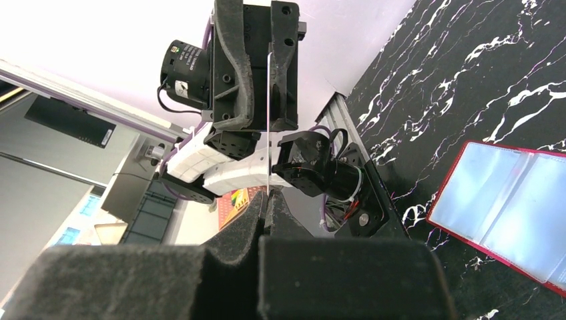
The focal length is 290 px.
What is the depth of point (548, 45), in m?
0.287
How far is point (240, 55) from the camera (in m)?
0.194
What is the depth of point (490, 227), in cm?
26.0
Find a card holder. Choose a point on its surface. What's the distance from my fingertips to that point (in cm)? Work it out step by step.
Where the fingertips would meet: pixel (268, 197), depth ≈ 14.9 cm
Card holder: pixel (498, 207), depth ≈ 26.0 cm
Forward = object depth - fingertip depth = 26.0 - 14.9 = 11.1 cm
Right of the fingertips ≈ 20.3 cm
Down from the fingertips ≈ 2.2 cm
Distance = sqrt(forward^2 + right^2 + down^2) = sqrt(11.1^2 + 20.3^2 + 2.2^2) = 23.2 cm
